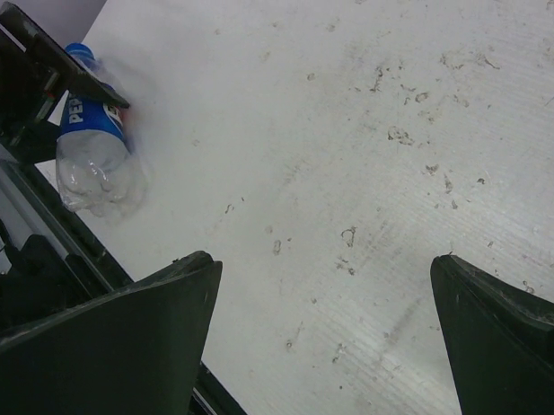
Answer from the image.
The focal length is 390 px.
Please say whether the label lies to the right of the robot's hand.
No.

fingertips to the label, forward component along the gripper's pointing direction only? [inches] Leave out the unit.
9.3

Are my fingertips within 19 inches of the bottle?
Yes.

